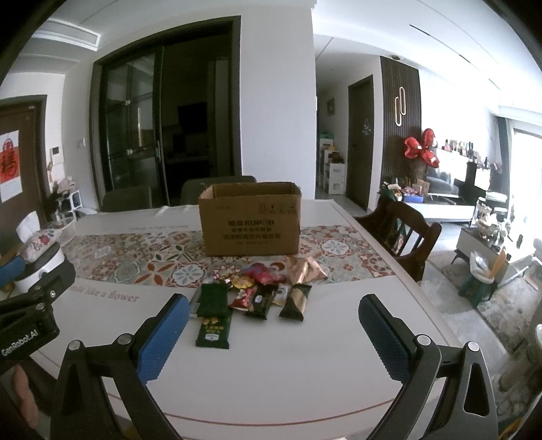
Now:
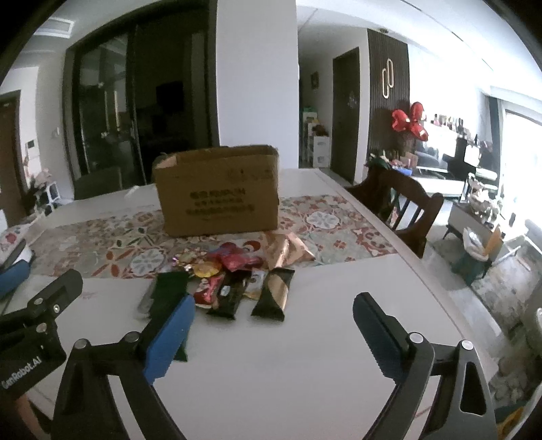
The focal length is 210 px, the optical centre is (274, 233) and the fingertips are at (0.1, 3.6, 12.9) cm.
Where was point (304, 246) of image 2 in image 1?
[319, 268]
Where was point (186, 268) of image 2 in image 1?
[226, 281]
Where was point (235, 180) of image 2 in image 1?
[266, 213]
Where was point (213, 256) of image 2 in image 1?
[247, 273]
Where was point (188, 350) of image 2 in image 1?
[229, 341]
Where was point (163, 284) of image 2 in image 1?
[207, 292]
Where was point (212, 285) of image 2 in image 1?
[248, 294]
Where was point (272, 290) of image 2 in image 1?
[294, 300]
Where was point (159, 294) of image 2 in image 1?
[204, 299]
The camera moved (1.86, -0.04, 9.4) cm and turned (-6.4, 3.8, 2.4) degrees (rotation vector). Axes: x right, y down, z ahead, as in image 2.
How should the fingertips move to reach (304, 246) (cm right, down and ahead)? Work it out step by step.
In image 1: (319, 268)
Lens distortion: small
Corrected for the turn = (319, 268) rotated by (6.4, -3.8, -2.4) degrees = (305, 242)
Disparity in y = 242 - 246 = -4 px, too small to triangulate
Depth by eye ≈ 32.8 cm
Right of the camera = (x - centre x) · depth / focal length = (304 - 274) · 32.8 / 210 = 4.7 cm
Down from the camera = (y - centre y) · depth / focal length = (246 - 233) · 32.8 / 210 = 2.0 cm
Offset = (right, down, depth) - fingertips = (4.7, 2.0, 32.8) - (0.1, 3.6, 12.9) = (4.6, -1.6, 19.9) cm
Between the fingers? no
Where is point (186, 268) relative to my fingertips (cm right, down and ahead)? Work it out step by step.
In image 1: (226, 281)
Lens distortion: too large to triangulate
Depth by eye ≈ 29.8 cm
Right of the camera ≈ -13.4 cm
Down from the camera ≈ 5.4 cm
Offset = (right, down, depth) - fingertips = (-13.4, 5.4, 29.8) - (0.1, 3.6, 12.9) = (-13.5, 1.8, 16.9) cm
Between the fingers? no
